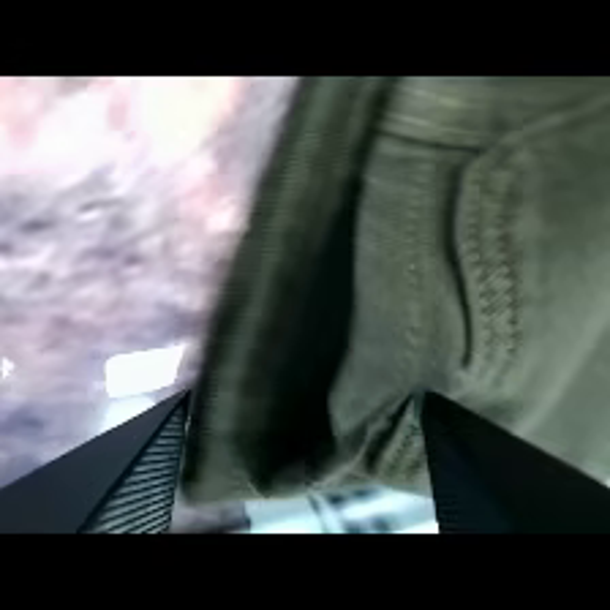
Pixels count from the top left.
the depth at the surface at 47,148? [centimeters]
13.4
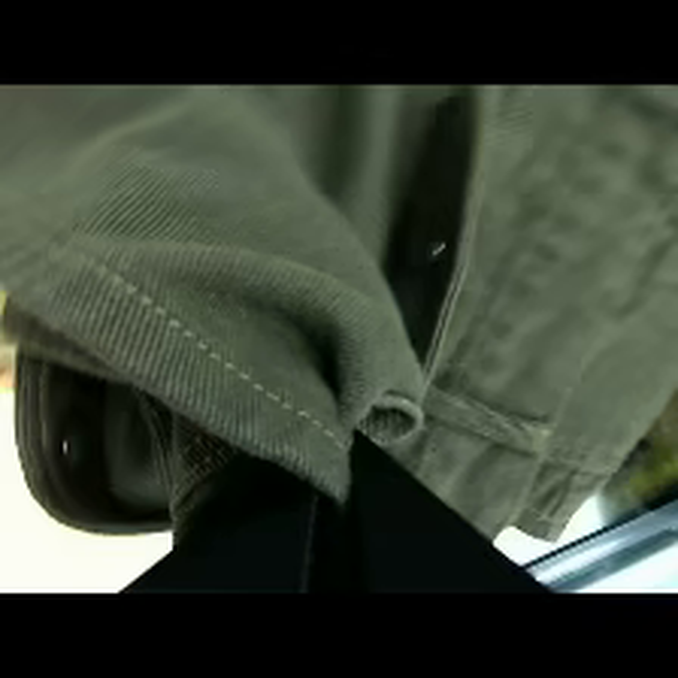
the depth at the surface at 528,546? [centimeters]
33.8
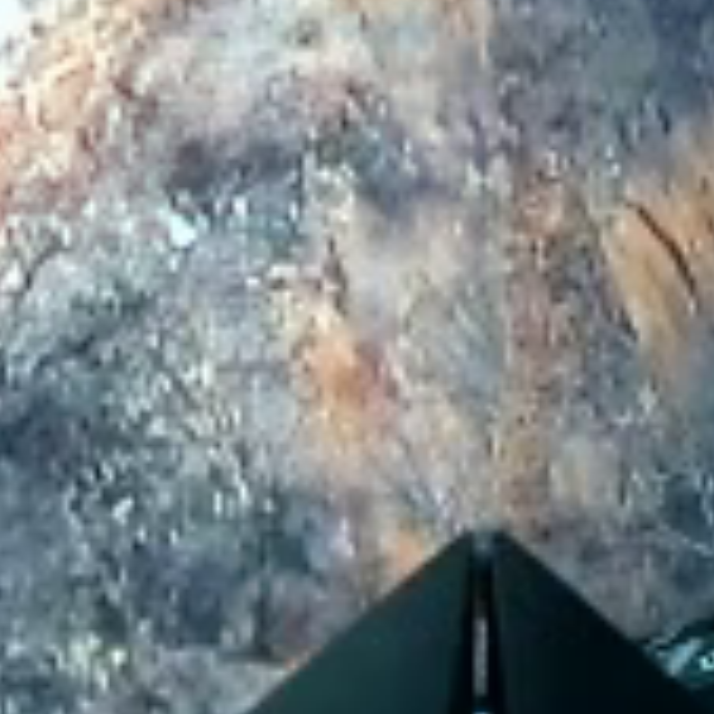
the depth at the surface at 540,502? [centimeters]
34.4
